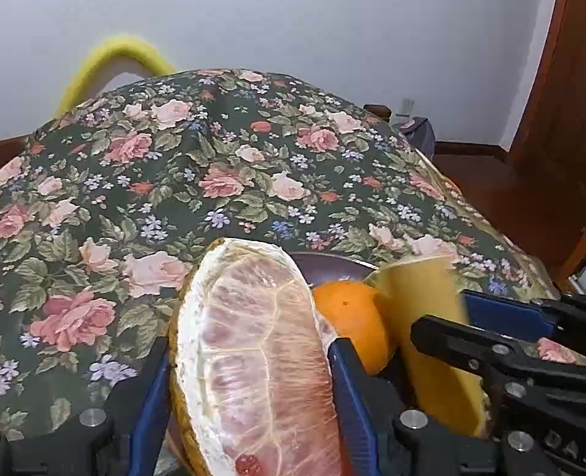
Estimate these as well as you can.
the spot at (62, 56) / the spot at (92, 280) distance (m) = 1.19
far object the spot at (230, 444) vs the spot at (62, 56) = spot at (62, 56)
the spot at (270, 24) → the spot at (186, 195) length (m) = 1.15
depth reading for the spot at (270, 24) (m) = 1.23
the spot at (92, 280) observed depth (m) = 0.26
sensor-to-spot at (397, 95) distance (m) = 1.63
